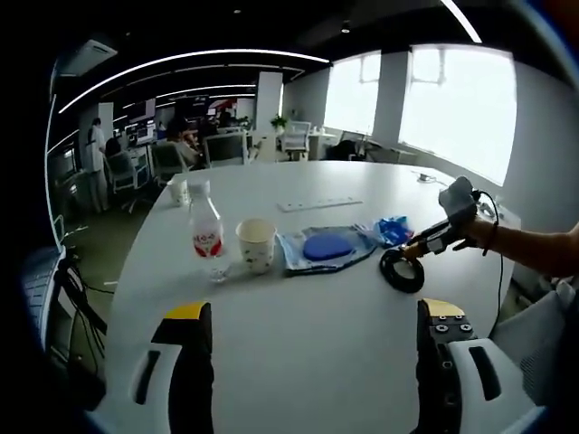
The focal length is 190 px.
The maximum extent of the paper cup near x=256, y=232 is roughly four inches.
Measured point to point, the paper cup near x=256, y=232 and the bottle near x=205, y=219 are four inches apart.
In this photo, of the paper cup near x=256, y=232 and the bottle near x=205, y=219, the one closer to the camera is the bottle.
